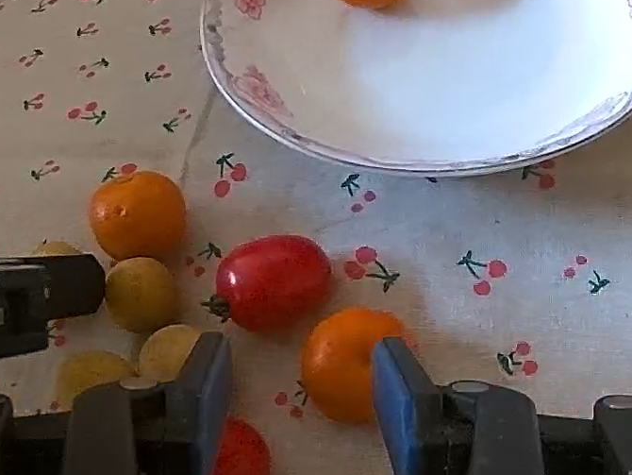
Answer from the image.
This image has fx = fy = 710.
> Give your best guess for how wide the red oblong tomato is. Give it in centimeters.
3.5 centimetres.
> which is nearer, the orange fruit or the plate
The orange fruit.
